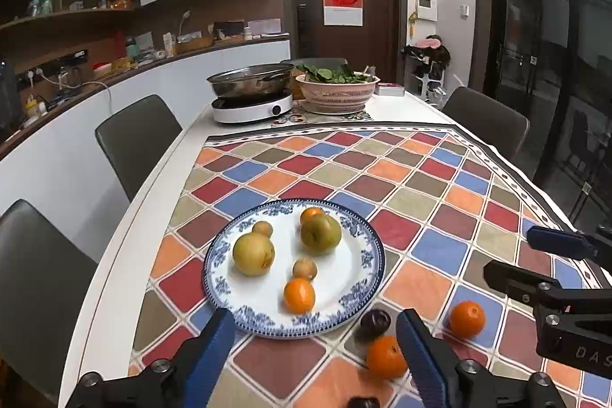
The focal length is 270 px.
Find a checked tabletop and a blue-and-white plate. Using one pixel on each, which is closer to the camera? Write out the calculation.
Checked tabletop: at (429, 190), depth: about 43.5 cm
Blue-and-white plate: at (365, 260), depth: about 31.3 cm
Compare the depths: 31.3 < 43.5
Closer to the camera: blue-and-white plate
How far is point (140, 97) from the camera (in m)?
1.100
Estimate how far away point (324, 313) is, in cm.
26.5
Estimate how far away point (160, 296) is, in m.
0.292
